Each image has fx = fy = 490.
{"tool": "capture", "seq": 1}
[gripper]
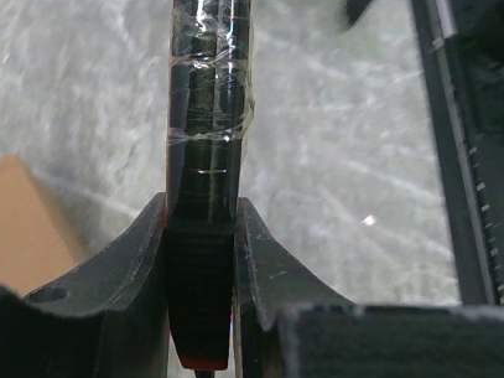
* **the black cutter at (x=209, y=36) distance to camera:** 98 millimeters
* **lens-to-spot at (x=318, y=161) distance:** 466 millimeters
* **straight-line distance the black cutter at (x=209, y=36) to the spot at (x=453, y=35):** 506 millimeters
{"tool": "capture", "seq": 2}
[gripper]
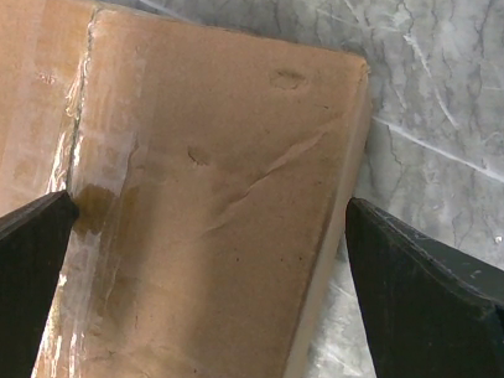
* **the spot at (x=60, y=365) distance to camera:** 150 millimeters
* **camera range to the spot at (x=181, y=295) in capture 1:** 78 millimeters
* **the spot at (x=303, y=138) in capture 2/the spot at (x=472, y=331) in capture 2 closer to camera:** the spot at (x=472, y=331) in capture 2
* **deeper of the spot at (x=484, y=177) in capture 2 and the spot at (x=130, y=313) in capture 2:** the spot at (x=484, y=177) in capture 2
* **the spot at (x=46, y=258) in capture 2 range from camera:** 129 millimeters
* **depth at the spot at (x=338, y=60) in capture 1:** 507 millimeters
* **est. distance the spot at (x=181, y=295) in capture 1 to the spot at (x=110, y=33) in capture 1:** 473 millimeters
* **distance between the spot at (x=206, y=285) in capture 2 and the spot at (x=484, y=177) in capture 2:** 138 millimeters
